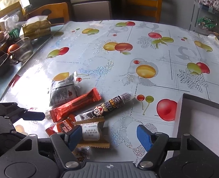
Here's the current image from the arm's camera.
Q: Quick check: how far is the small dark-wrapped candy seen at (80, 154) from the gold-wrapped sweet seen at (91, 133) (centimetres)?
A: 4.8 cm.
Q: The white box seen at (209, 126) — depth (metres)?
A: 0.203 m.
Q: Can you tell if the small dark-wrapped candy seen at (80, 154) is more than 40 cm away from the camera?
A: No.
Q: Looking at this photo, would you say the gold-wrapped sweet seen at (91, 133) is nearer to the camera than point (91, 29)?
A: Yes.
